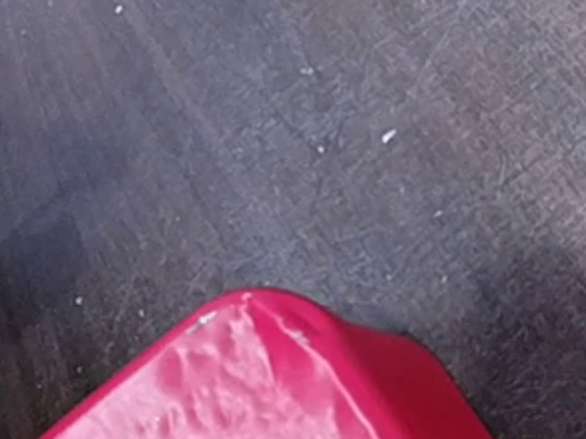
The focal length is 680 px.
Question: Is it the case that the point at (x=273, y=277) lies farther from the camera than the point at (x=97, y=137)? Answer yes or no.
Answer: No.

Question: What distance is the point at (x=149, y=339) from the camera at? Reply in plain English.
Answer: Roughly 21.7 centimeters from the viewpoint.

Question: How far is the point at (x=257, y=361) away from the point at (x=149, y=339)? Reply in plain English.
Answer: 11.0 centimeters

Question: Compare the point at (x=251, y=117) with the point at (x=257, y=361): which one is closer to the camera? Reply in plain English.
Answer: The point at (x=257, y=361) is nearer.

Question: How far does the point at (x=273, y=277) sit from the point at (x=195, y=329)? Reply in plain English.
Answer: They're about 7.6 centimeters apart.

